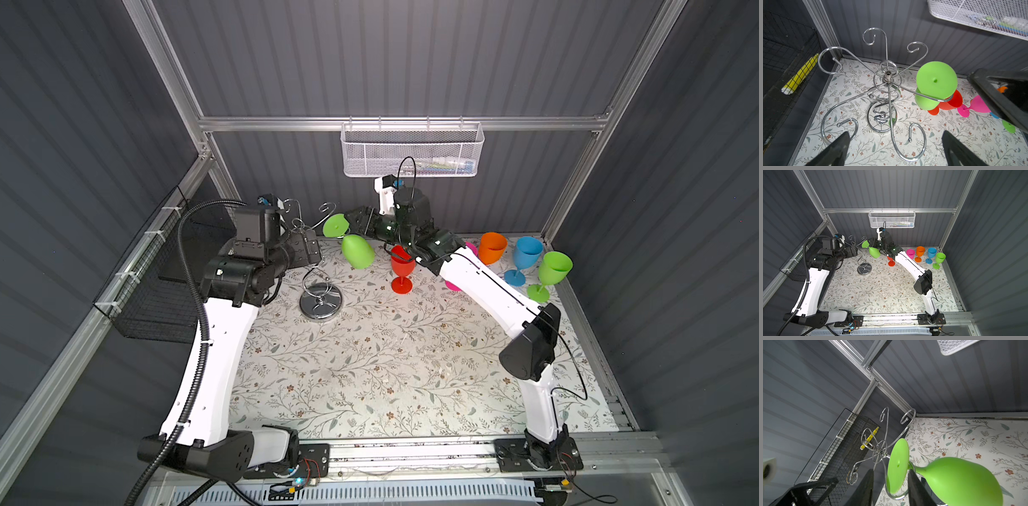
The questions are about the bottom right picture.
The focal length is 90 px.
<question>For this image, determine the depth of the bowl at (960, 478). Answer in cm. Tell me briefly.</question>
<answer>13.1 centimetres.</answer>
<question>Check which of the spot at (974, 360) and the spot at (958, 476) is farther from the camera. Tell me briefly.</question>
<answer>The spot at (974, 360), I'd say.</answer>
<question>Which is the far one, the spot at (918, 390) or the spot at (973, 371)? Tell me briefly.</question>
<answer>The spot at (918, 390).</answer>
<question>Need to know if the spot at (800, 436) is further from the camera than the spot at (939, 356).</question>
<answer>yes</answer>
<question>Tell me how far into the scene the spot at (781, 392) sits, measured from the camera. Answer in cm. Tell me briefly.</question>
<answer>37.0 centimetres.</answer>
